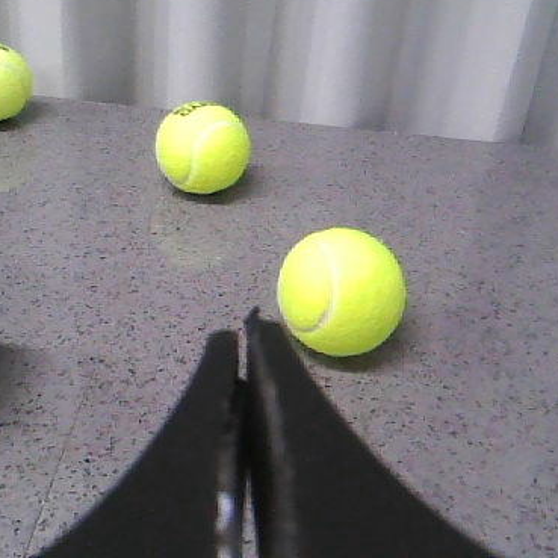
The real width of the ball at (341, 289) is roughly 6.6 centimetres.
